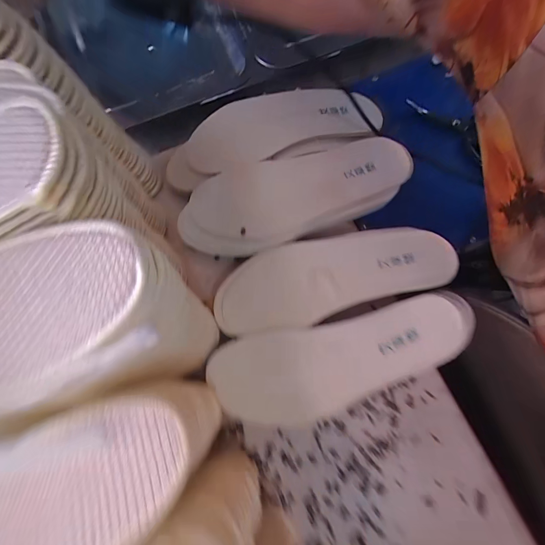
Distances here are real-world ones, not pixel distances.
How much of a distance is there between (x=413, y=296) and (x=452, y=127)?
28.5 cm

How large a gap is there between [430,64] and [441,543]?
59.5 cm

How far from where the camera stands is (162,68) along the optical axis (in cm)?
49.9

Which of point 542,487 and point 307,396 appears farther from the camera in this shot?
point 542,487

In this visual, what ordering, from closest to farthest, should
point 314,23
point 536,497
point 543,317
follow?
1. point 543,317
2. point 314,23
3. point 536,497

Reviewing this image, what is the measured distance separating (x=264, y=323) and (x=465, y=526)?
0.280 metres

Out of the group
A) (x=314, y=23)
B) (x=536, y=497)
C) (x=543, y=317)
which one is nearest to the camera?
(x=543, y=317)

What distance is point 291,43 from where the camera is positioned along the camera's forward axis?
13.53 inches

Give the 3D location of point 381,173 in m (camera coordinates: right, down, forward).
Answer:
(0.126, -0.114, 0.337)

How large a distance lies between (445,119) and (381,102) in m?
0.108

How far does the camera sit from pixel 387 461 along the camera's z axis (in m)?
0.304

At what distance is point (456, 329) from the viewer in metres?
0.289

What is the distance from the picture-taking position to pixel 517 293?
314 millimetres

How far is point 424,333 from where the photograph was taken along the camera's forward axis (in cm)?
28.9

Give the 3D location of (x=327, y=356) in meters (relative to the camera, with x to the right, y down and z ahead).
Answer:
(0.054, 0.083, 0.290)

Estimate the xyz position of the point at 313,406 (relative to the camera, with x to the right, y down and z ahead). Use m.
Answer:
(0.040, 0.130, 0.285)

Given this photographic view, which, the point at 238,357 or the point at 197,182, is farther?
the point at 197,182

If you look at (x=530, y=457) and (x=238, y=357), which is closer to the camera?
(x=238, y=357)

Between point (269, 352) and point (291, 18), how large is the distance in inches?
12.95

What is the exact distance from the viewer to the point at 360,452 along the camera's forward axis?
0.994 ft

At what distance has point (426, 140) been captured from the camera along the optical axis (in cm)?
40.6

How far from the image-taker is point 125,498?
147 millimetres

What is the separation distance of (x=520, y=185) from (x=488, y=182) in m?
0.047
